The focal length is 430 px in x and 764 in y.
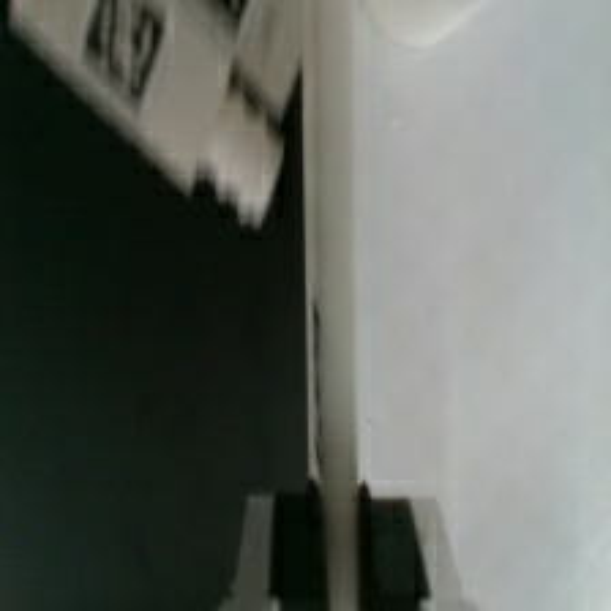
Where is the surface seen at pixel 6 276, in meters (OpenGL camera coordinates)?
(-0.120, 0.005, -0.170)

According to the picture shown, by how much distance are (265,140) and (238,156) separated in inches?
0.42

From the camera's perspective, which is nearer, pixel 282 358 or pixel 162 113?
pixel 162 113

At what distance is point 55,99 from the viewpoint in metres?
0.16

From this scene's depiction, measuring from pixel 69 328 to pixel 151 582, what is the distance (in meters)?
0.07

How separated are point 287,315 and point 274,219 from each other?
25 mm

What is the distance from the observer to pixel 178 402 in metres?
0.19

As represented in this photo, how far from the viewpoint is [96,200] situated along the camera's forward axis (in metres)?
0.17

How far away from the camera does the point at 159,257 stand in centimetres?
17.9

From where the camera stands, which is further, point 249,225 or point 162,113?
point 249,225

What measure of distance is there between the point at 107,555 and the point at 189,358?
62mm

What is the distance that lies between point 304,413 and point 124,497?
8.1 cm

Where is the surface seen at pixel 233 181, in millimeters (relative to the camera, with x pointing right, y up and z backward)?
(-29, 25, -161)

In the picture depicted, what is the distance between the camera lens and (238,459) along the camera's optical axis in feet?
0.64

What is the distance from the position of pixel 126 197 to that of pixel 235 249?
0.04 m

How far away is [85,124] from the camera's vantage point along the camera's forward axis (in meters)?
0.17

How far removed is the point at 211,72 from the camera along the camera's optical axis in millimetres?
146

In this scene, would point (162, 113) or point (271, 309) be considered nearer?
point (162, 113)

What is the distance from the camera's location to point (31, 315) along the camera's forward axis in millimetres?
174

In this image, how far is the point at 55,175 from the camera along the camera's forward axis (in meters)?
0.17

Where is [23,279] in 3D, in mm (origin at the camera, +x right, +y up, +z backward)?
(-114, 5, -171)
